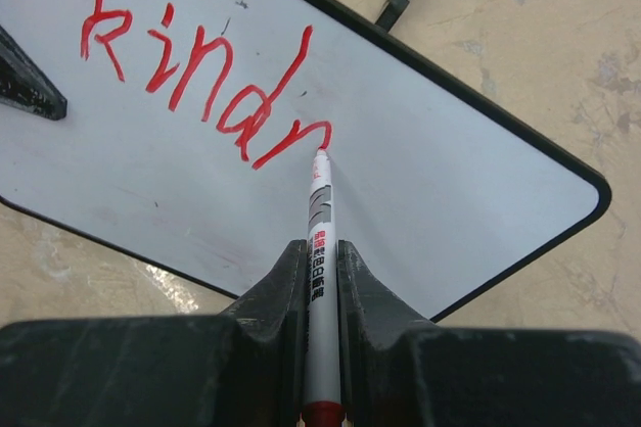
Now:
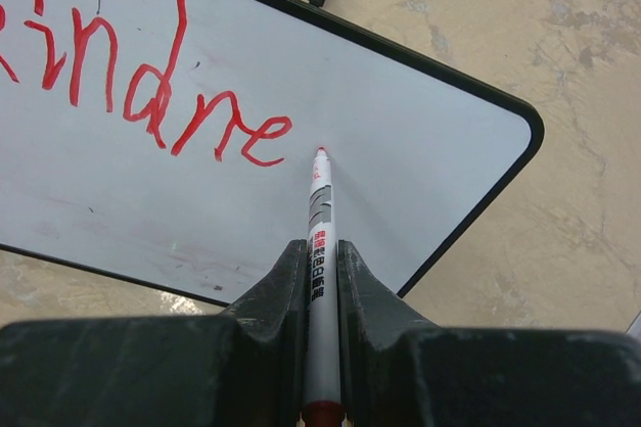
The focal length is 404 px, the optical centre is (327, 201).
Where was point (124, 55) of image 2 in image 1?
[235, 74]
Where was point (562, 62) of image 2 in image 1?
[601, 124]
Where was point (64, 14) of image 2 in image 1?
[189, 30]
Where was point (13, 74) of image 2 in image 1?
[122, 74]
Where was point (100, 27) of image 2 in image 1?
[220, 46]
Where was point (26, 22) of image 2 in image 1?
[149, 31]
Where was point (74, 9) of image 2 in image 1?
[200, 27]
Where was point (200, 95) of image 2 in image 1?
[297, 121]
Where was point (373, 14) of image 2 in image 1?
[433, 50]
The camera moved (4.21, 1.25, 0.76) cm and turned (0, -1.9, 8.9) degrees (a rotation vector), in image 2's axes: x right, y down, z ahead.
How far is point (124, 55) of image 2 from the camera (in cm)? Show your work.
Same point in image 1: (235, 74)
Lens distortion: small
Corrected for the turn = (235, 74) rotated by (0, 1.9, -8.9) degrees = (231, 90)
Parallax in x = 231 - 124 = 107 px
Pixels from centre = 231 - 327 = -96 px
Depth = (focal length × move right - pixels from centre × move ahead) / parallax = (404 × 4.21 - (-96) × 0.76) / 107 = (1700.84 - (-72.96)) / 107 = 1773.8 / 107 = 16.6 cm
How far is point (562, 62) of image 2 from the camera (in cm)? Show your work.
Same point in image 1: (601, 124)
Lens distortion: small
Corrected for the turn = (601, 124) rotated by (0, 1.9, -8.9) degrees = (605, 79)
Parallax in x = 605 - 562 = 43 px
Pixels from centre = 605 - 327 = 278 px
Depth = (focal length × move right - pixels from centre × move ahead) / parallax = (404 × 4.21 - 278 × 0.76) / 43 = (1700.84 - 211.28) / 43 = 1489.56 / 43 = 34.6 cm
